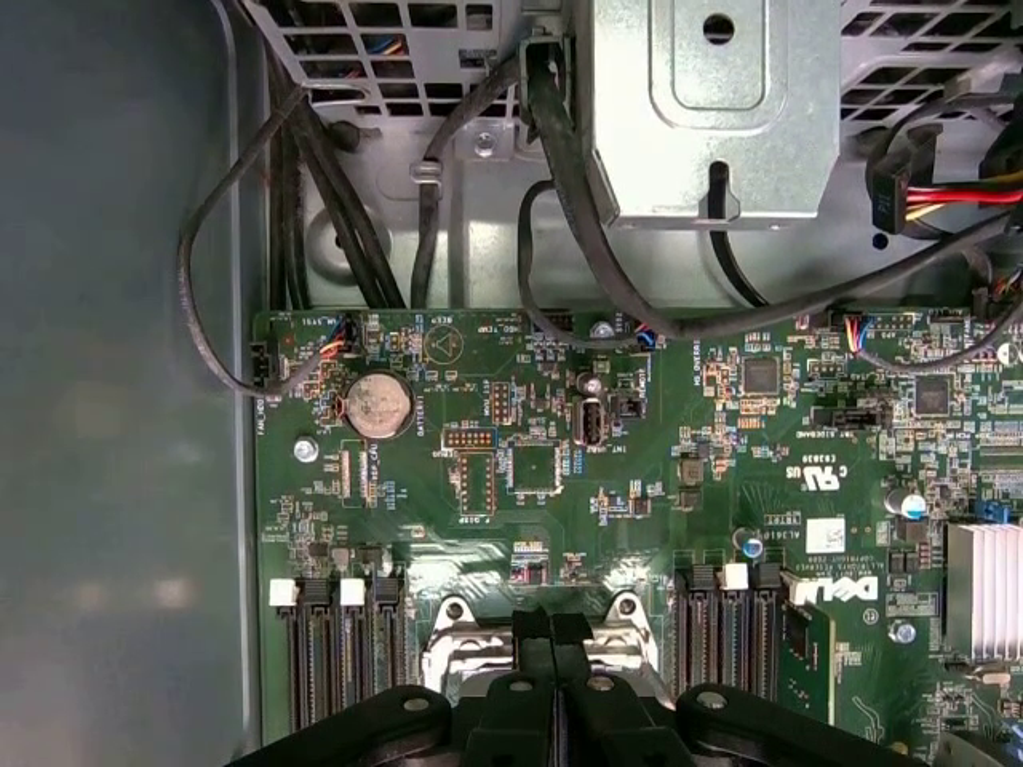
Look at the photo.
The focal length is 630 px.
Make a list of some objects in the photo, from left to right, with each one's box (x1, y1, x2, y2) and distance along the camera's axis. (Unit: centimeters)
1. perforated metal panel: [246, 0, 521, 125]; 16.7 cm
2. green circuit board: [254, 310, 1023, 761]; 20.3 cm
3. black cable: [267, 86, 288, 310]; 21.1 cm
4. black memory slot: [278, 609, 304, 732]; 19.0 cm
5. black cable: [296, 102, 406, 308]; 20.1 cm
6. silver coin cell battery: [345, 372, 414, 439]; 19.4 cm
7. black cable: [411, 58, 519, 308]; 16.5 cm
8. black cable: [516, 181, 636, 350]; 19.8 cm
9. black cable: [529, 66, 1007, 340]; 12.7 cm
10. black cable: [708, 163, 769, 307]; 20.6 cm
11. black memory slot: [716, 590, 751, 690]; 20.2 cm
12. cylindrical capacitor: [732, 527, 764, 559]; 20.0 cm
13. black memory slot: [750, 590, 782, 700]; 20.2 cm
14. perforated metal panel: [841, 0, 1023, 123]; 16.6 cm
15. black cable: [855, 294, 1023, 374]; 19.6 cm
16. cylindrical capacitor: [884, 487, 927, 521]; 19.9 cm
17. silver metal heatsink: [948, 524, 1023, 660]; 19.6 cm

